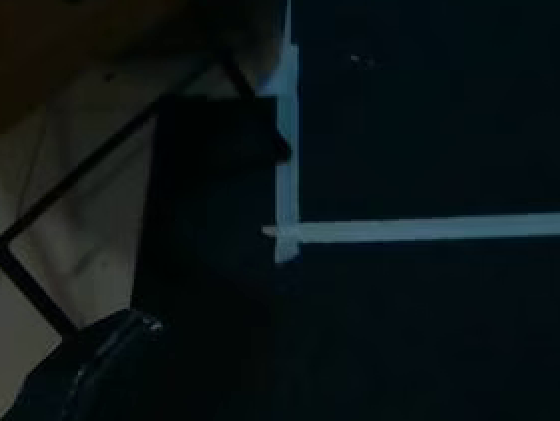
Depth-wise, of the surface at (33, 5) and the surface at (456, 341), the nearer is the surface at (33, 5).
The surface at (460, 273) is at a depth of 1011mm.
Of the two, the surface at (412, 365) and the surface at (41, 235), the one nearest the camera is the surface at (412, 365).
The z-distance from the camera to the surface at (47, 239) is 1121mm.
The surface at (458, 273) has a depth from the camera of 1012mm.
